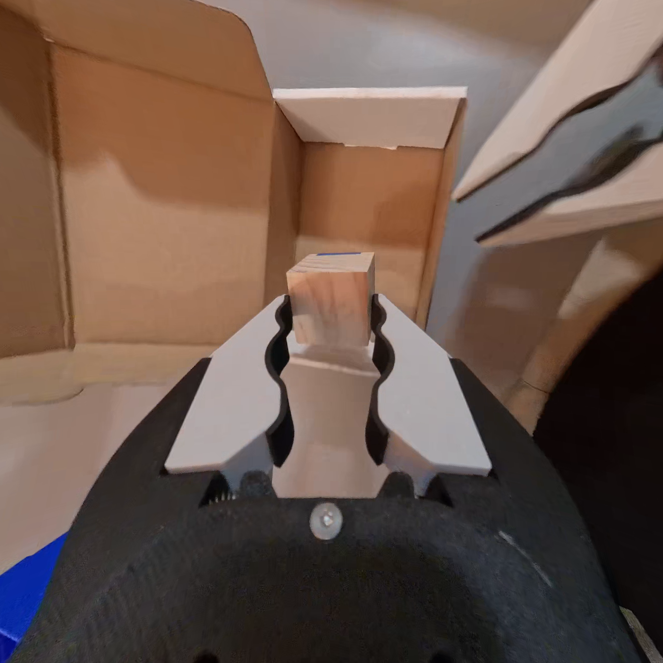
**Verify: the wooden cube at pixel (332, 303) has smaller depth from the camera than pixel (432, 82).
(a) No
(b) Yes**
b

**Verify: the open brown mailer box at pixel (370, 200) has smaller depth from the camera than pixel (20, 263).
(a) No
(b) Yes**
a

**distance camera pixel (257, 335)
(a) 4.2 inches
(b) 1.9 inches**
a

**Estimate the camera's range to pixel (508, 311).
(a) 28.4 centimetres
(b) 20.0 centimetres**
b

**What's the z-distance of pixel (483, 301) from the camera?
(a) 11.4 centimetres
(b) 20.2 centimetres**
b

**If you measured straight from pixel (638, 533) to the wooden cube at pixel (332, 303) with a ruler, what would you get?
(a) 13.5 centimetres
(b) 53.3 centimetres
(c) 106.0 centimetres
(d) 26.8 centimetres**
d

